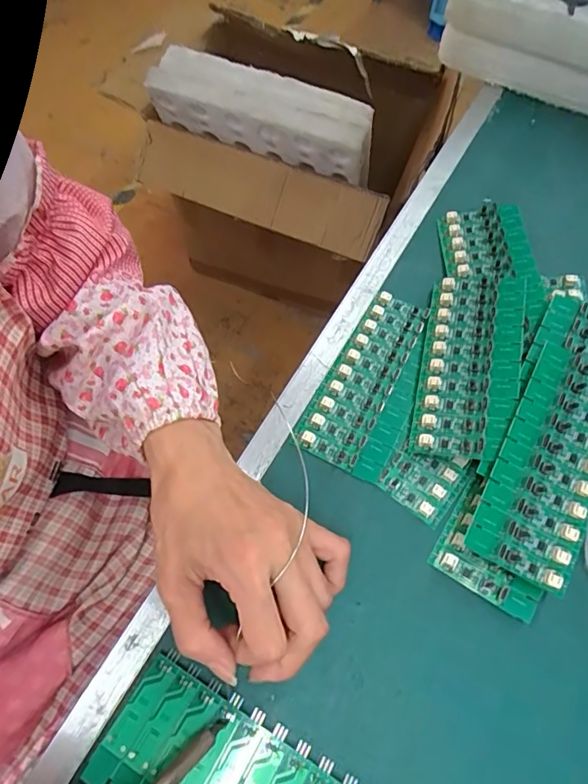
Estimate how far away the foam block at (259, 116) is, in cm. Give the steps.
Endpoints: (147, 73), (371, 148)
Real span ~ 39.8 cm
Span in the image = sqrt((371 - 147)**2 + (148 - 73)**2) = 236 px
Focal length ~ 500 px
Depth = focal length * real span / span in the image = 500 * 39.8 / 236 = 84.3 cm
